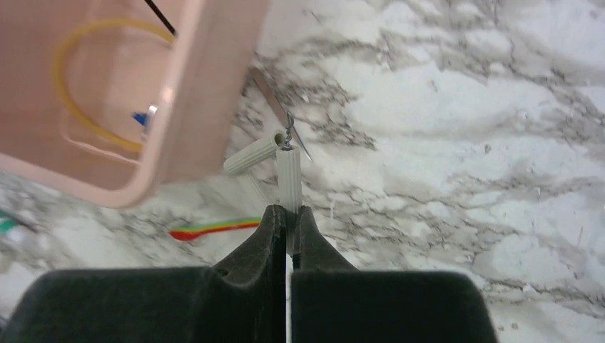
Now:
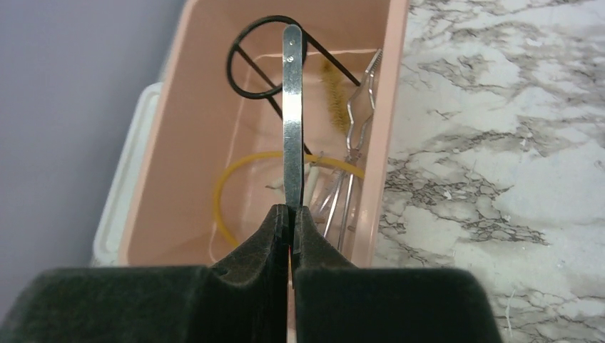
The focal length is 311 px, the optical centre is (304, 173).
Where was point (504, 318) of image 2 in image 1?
[329, 210]
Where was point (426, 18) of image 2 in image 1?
out of view
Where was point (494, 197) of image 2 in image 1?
[345, 104]
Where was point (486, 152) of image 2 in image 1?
[347, 60]
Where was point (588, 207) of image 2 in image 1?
[415, 121]
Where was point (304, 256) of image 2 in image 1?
on the gripper
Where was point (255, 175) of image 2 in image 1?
[123, 57]
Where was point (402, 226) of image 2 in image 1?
[260, 123]
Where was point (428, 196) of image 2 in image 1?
[288, 96]
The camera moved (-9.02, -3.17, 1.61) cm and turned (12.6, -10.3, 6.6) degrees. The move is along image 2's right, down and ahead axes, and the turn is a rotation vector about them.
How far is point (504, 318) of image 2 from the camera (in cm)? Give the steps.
Same point in image 1: (329, 210)
Lens distortion: small
With the camera's turn undone = (329, 210) rotated by (-12.6, 10.3, -6.6) degrees = (398, 278)
Disparity in x = 398 − 504 = -106 px
Pixels from centre = 398 − 304 = 94 px
Depth = (focal length × move right − pixels from centre × move ahead) ÷ disparity = (311 × (-9.02) − 94 × 1.61) ÷ (-106) = (-2805.22 − 151.34) ÷ (-106) = -2956.56 ÷ (-106) = 27.9 cm
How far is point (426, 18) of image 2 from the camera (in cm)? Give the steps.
Same point in image 1: out of view, so can't triangulate
Depth by eye ≈ 36.2 cm
